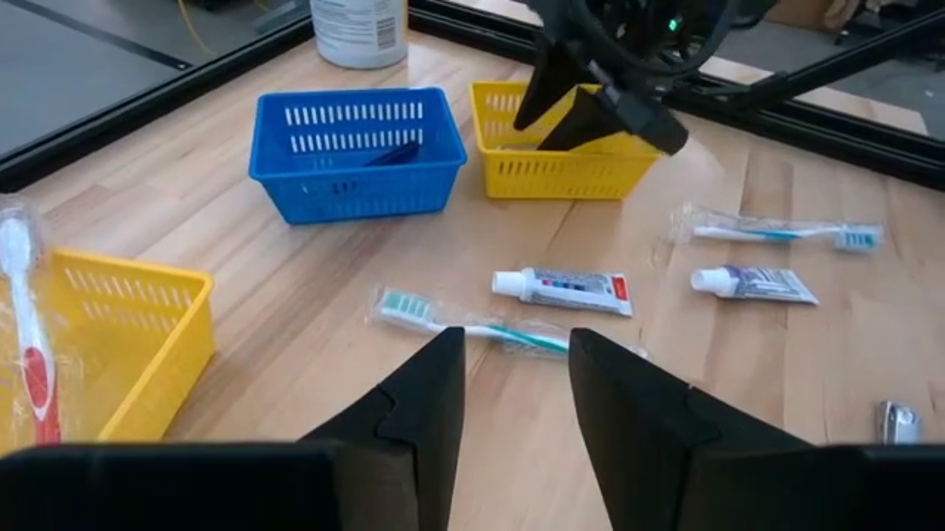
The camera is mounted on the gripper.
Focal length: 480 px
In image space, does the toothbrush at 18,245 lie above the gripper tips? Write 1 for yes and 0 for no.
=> 1.
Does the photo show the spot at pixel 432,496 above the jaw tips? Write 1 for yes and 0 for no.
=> 0.
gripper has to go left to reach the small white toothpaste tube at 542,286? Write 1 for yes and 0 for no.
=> 0
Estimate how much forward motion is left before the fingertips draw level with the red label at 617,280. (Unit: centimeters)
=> Roughly 23.4 centimeters ahead of the tips.
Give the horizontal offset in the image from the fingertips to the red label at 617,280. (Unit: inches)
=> About 3.7 inches to the right, I think.
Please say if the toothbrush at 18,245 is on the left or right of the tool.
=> Easy: left.
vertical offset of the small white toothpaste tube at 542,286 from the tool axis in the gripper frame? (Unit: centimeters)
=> It's 6.7 centimeters down in the gripper's frame.
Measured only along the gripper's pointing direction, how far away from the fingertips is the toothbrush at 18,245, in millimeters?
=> Around 136 millimeters forward.
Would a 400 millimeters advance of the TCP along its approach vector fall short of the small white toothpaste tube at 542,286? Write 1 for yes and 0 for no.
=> 0
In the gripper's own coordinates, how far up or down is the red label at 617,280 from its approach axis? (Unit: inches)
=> Move the gripper 2.9 inches down.
